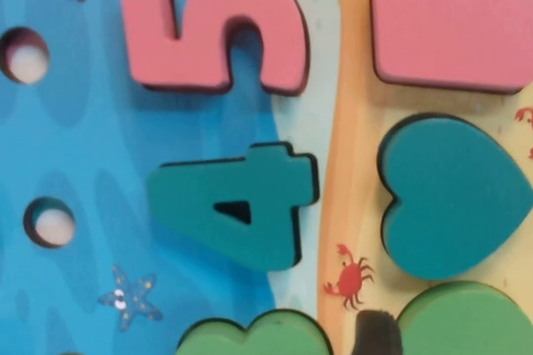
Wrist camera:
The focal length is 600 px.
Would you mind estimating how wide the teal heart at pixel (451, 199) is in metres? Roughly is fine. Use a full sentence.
A gripper closing on the teal heart at pixel (451, 199) needs an opening of about 0.04 m.
